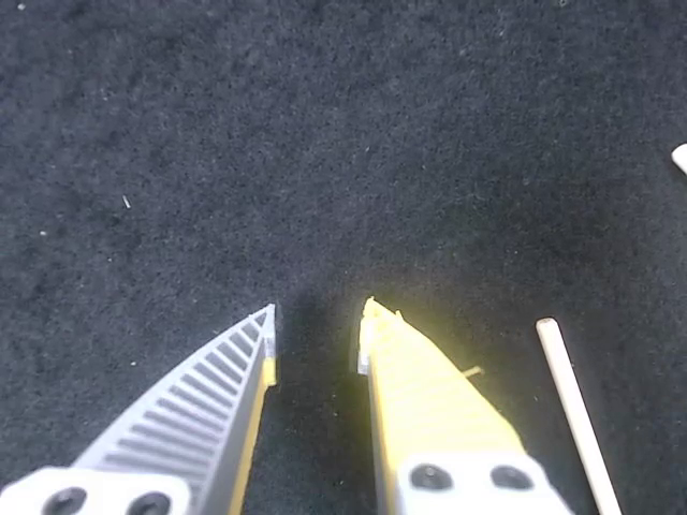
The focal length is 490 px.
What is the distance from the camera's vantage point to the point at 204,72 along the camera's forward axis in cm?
12.9

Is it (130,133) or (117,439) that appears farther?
(130,133)

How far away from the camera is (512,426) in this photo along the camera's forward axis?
0.464 ft

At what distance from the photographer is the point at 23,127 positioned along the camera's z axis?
0.12m

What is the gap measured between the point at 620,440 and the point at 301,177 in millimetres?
121

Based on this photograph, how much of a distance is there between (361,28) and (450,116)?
34 millimetres

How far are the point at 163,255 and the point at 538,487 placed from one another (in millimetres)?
100

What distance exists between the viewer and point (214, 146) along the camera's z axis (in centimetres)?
13.0

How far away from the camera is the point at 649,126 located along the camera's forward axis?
0.469ft

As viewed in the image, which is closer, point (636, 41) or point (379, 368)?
point (379, 368)

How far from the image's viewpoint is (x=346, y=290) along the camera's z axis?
13.5cm

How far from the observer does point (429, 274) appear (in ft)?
0.45

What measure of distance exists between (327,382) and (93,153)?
8.7 cm

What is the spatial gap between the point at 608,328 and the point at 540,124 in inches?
2.46

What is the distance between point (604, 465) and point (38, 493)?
14.6cm

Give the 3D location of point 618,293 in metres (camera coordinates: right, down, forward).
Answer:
(0.084, 0.012, 0.144)

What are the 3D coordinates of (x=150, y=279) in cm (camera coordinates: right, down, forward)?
(-4.8, 0.8, 12.9)

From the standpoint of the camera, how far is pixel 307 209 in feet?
0.44

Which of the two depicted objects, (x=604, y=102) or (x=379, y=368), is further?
(x=604, y=102)

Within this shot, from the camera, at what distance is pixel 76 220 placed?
4.99 inches

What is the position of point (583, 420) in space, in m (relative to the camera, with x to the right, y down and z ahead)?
(0.073, 0.049, 0.143)
